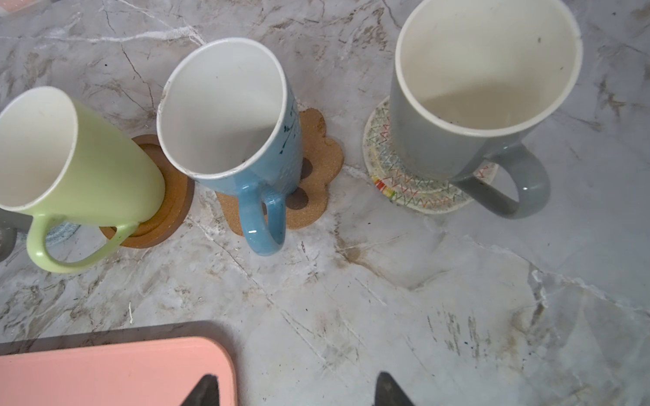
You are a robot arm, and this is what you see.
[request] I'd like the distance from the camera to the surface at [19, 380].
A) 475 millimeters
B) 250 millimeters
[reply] B) 250 millimeters
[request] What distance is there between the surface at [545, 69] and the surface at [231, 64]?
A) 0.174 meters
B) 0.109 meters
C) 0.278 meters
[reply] A) 0.174 meters
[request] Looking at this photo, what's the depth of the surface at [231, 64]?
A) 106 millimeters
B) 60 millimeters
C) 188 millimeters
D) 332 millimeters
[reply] C) 188 millimeters
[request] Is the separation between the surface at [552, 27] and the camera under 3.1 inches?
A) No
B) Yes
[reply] A) No
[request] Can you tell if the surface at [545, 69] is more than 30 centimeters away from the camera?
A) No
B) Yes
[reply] A) No
